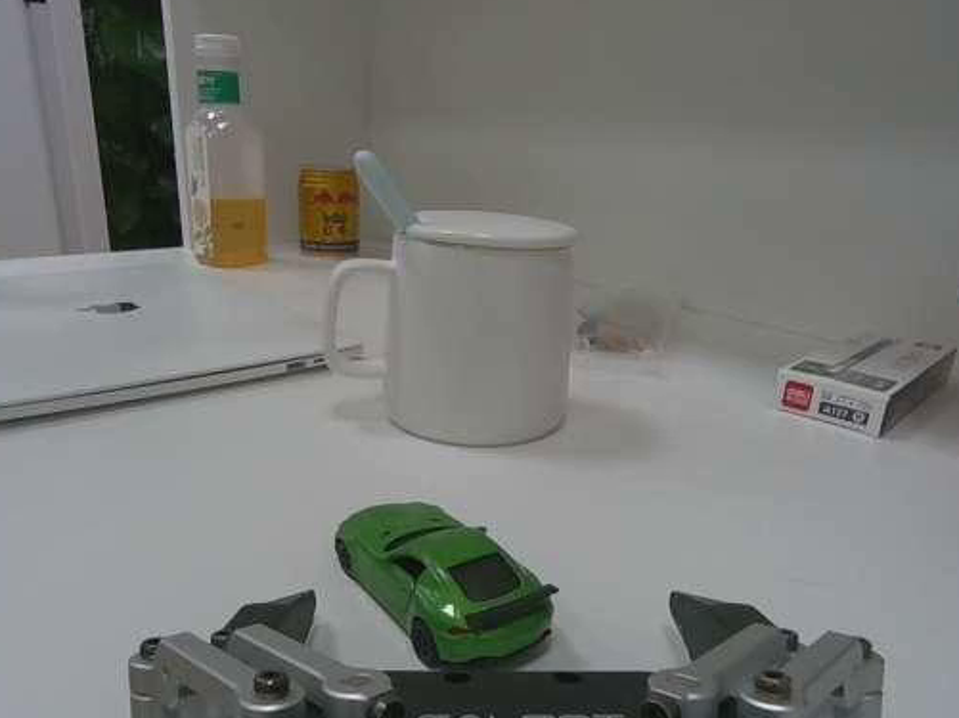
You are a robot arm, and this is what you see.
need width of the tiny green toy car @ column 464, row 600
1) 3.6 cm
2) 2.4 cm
1)
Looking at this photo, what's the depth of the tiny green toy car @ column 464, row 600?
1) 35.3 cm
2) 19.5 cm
2)
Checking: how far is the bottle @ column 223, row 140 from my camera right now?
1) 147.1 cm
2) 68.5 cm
2)
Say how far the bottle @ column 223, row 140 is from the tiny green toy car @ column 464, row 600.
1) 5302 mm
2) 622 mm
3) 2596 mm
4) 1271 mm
2)
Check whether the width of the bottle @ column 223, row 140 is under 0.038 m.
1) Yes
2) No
2)
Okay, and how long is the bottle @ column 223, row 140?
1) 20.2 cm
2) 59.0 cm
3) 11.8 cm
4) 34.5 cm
1)
